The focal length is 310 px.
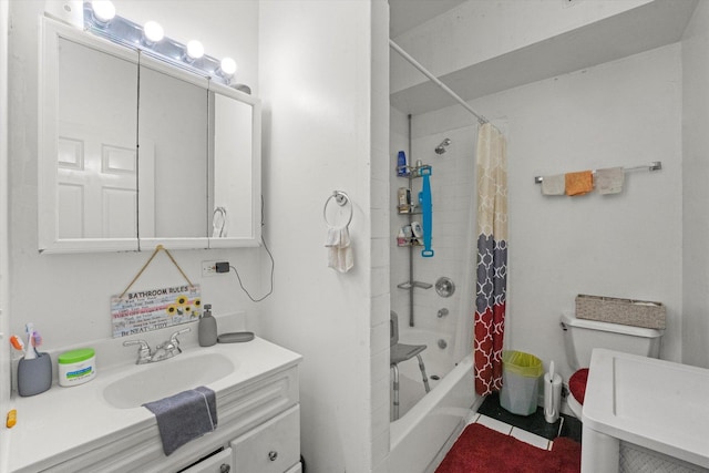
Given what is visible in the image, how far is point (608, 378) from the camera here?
1.11 metres

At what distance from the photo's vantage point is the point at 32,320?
1.03 metres

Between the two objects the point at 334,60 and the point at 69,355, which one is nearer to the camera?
the point at 69,355

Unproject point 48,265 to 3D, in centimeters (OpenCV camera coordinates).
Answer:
(-106, 10, 106)

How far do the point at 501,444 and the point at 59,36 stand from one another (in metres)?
2.77

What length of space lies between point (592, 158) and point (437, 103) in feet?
3.84

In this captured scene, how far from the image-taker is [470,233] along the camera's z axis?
234cm

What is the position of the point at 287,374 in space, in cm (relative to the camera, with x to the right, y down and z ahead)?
(-27, 55, 121)

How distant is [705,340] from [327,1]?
91.0 inches

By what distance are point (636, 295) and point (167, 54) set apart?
9.26ft

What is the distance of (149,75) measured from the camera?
1.24 metres

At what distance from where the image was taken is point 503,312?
2170mm

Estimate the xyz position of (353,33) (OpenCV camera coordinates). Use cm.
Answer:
(0, -81, 123)

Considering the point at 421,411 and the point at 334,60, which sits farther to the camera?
the point at 421,411

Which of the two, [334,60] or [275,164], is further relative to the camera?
[275,164]

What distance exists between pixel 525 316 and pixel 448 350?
0.64 meters

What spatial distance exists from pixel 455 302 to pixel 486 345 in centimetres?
44

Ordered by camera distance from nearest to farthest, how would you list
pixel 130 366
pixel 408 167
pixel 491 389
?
pixel 130 366, pixel 491 389, pixel 408 167

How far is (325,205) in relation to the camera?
1.33 meters

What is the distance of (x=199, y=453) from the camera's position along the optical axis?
37.2 inches

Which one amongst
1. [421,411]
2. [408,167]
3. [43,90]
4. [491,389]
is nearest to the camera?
[43,90]

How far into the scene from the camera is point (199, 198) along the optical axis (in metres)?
1.40

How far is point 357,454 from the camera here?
123cm
